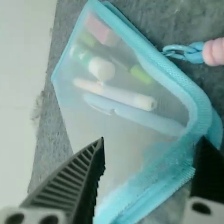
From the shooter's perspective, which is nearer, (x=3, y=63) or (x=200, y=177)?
(x=200, y=177)

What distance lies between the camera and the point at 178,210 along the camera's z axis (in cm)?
13.1

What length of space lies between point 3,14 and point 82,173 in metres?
0.383

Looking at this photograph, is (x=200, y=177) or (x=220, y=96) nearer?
(x=200, y=177)

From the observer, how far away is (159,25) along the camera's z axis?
0.156 m

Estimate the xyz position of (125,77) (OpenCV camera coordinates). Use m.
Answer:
(0.013, -0.033, 0.203)

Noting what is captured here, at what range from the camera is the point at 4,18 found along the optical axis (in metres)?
0.378

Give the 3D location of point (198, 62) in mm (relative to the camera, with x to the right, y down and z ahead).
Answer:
(53, -30, 128)

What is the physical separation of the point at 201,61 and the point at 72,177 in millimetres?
98

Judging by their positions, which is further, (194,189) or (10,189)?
(10,189)

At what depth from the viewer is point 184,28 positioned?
13.6 centimetres

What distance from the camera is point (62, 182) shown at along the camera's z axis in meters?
0.092

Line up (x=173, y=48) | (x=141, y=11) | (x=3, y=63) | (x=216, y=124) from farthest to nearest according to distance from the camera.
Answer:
1. (x=3, y=63)
2. (x=141, y=11)
3. (x=173, y=48)
4. (x=216, y=124)

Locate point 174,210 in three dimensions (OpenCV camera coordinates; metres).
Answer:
(0.040, 0.063, 0.133)

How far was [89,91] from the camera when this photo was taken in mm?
266

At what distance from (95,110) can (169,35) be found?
126 millimetres

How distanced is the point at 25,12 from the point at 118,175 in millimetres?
350

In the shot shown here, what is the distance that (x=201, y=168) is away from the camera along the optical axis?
94 millimetres

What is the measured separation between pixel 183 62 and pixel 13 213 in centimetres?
12.6

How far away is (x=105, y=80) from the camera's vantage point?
0.773 feet

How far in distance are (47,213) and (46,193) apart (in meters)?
0.012

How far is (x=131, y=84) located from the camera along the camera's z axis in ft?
0.630

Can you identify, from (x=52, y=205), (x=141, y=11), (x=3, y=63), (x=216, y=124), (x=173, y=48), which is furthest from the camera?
(x=3, y=63)
